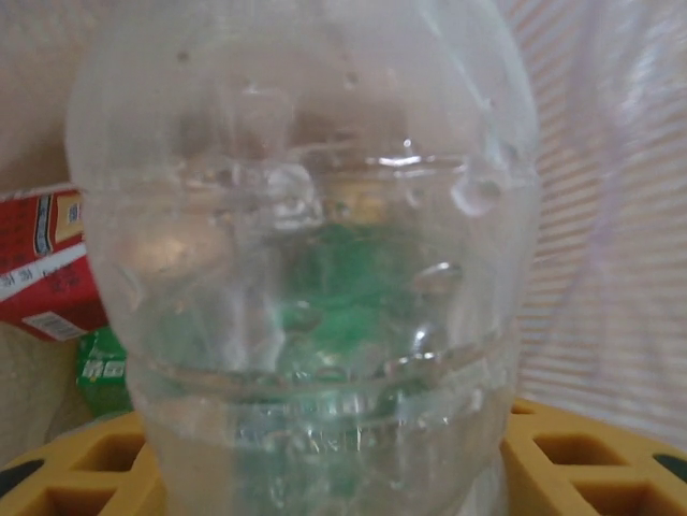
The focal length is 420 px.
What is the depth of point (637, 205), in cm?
13.2
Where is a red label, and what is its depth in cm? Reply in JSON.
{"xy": [43, 258], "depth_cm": 15.6}
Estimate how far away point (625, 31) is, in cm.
11.8
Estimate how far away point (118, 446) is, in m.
0.071
